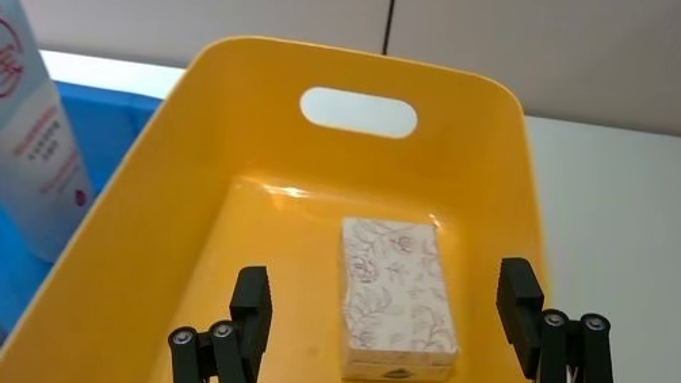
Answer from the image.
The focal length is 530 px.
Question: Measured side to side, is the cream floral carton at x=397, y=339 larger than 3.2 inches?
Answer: No

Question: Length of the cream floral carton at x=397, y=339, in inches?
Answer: About 4.1 inches

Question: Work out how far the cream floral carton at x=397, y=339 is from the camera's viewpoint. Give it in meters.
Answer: About 0.307 meters

